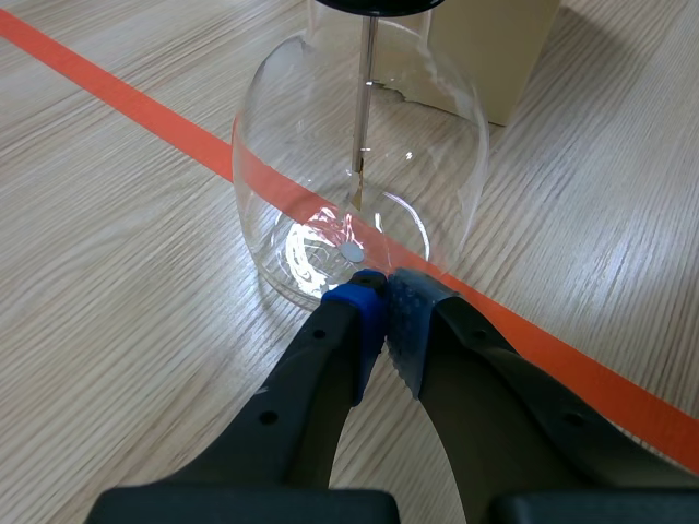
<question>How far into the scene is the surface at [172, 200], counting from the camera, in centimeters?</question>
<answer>About 21.8 centimeters from the camera.</answer>
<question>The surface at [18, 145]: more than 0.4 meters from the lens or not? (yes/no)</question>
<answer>no</answer>
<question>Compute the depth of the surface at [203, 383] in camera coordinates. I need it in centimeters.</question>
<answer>16.9 centimeters or so.</answer>
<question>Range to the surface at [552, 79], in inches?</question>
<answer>Roughly 11.2 inches from the viewpoint.</answer>
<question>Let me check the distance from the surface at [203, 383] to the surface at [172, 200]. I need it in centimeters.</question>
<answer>Somewhere around 10.0 centimeters.</answer>
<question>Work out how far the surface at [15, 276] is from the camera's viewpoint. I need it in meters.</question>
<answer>About 0.192 meters from the camera.</answer>
